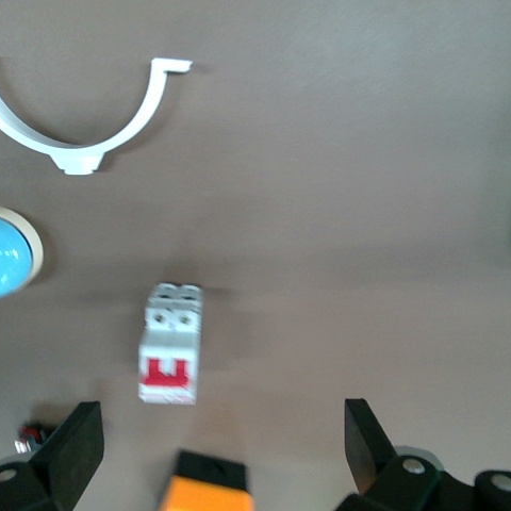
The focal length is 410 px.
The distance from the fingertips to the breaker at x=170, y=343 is 5 inches.
